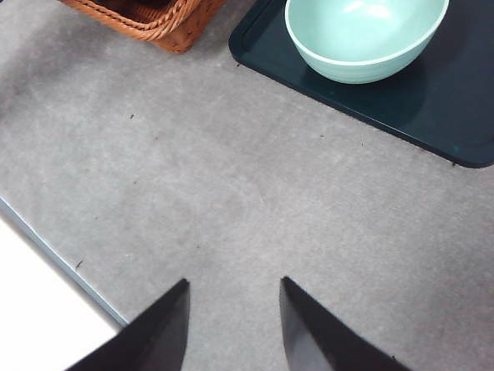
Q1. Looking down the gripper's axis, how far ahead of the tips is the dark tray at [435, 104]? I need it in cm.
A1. 20.6 cm

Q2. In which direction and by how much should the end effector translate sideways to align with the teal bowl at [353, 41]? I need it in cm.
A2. 11.0 cm to the right

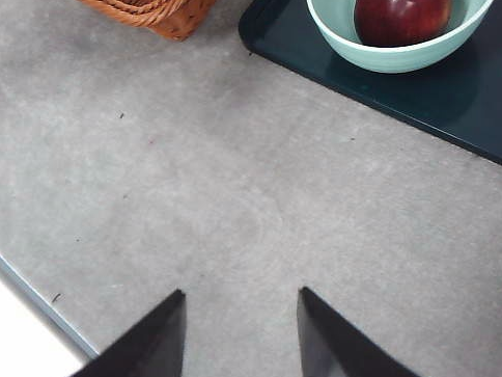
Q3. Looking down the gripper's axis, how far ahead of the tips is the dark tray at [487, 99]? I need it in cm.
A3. 20.7 cm

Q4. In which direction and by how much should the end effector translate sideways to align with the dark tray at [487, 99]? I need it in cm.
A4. 16.3 cm to the right

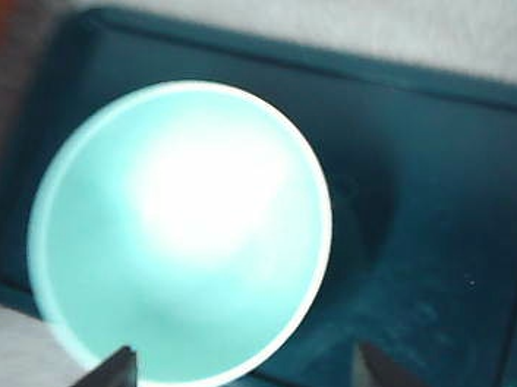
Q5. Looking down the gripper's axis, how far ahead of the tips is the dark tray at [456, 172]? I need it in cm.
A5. 16.7 cm

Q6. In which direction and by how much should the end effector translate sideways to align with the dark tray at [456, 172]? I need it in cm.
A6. 9.2 cm to the right

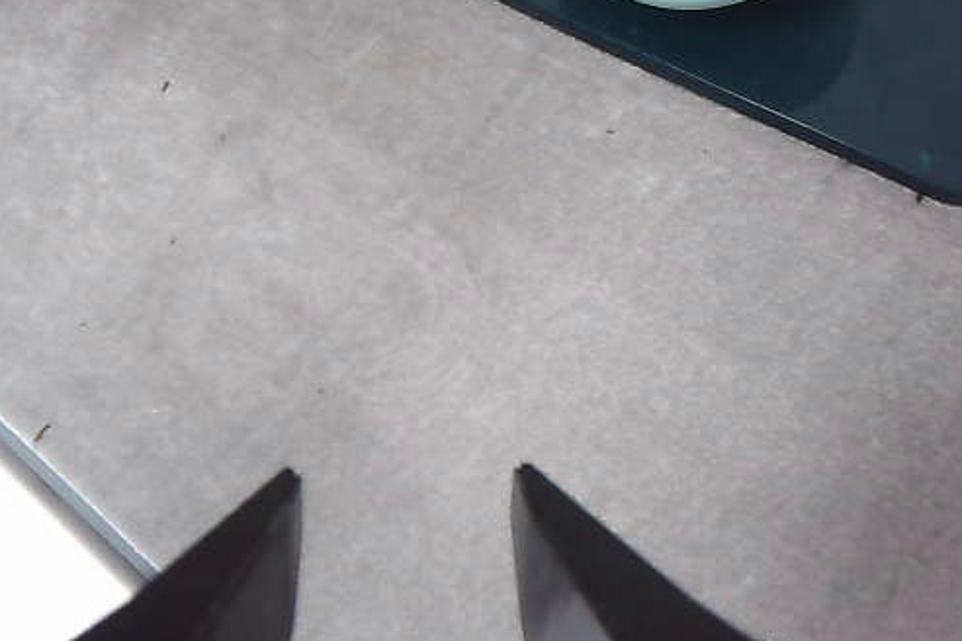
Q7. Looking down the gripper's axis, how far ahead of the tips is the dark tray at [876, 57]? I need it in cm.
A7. 20.6 cm

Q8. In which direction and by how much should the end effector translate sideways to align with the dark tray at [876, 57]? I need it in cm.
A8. 16.1 cm to the right

